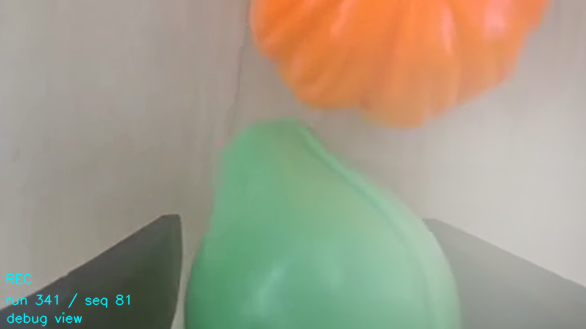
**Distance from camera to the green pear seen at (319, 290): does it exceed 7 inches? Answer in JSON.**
{"value": false}

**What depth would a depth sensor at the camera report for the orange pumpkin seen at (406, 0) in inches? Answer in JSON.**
{"value_in": 2.9}

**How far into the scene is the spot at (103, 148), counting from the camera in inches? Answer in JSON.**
{"value_in": 4.5}

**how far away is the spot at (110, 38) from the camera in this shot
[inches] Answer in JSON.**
{"value_in": 4.4}

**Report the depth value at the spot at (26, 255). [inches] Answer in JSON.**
{"value_in": 4.7}

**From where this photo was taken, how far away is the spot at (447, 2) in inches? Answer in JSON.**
{"value_in": 2.9}

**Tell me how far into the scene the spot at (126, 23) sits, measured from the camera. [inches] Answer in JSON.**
{"value_in": 4.4}

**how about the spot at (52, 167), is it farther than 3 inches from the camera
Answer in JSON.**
{"value": true}

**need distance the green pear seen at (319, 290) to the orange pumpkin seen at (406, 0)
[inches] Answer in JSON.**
{"value_in": 1.8}

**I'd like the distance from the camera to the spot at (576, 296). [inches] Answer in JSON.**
{"value_in": 2.8}

